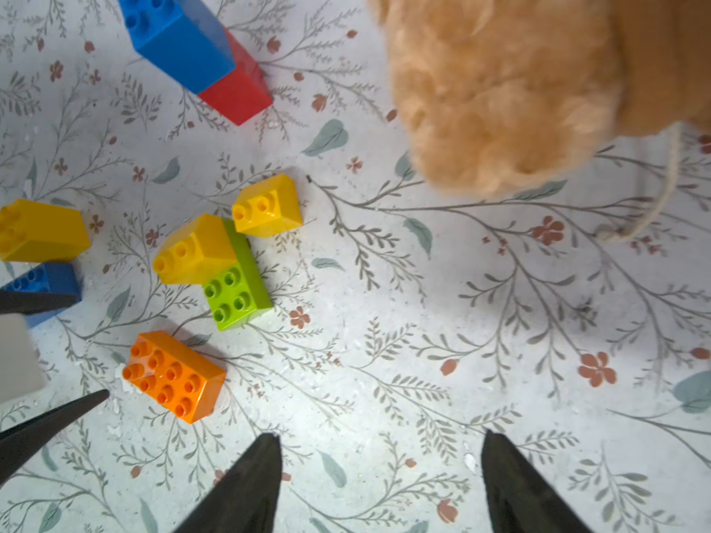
What depth does the camera see the lime green brick located at (235, 290) at?
Options: 8.0 inches | 13.2 inches
Answer:
8.0 inches
The orange brick located at (174, 377) — how long is it?
Options: 1.4 inches | 0.7 inches | 5.4 inches | 2.7 inches
Answer:
2.7 inches
Distance from the brown plush toy located at (520, 87) to the lime green brick located at (235, 290)?
Options: 28.1 inches | 3.7 inches | 14.3 inches | 7.3 inches
Answer:
7.3 inches
